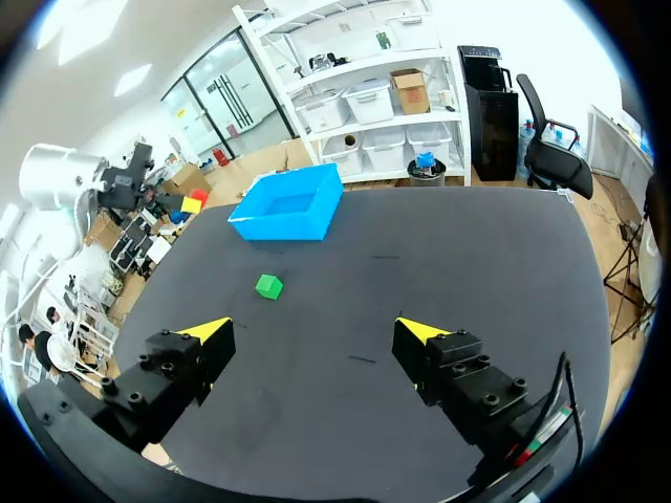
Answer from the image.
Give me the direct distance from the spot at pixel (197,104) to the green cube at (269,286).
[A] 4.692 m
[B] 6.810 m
A
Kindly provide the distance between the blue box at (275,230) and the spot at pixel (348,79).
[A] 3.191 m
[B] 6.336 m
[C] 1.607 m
C
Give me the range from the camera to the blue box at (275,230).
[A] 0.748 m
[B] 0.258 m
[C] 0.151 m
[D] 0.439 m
D
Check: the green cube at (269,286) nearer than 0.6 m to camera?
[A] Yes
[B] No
A
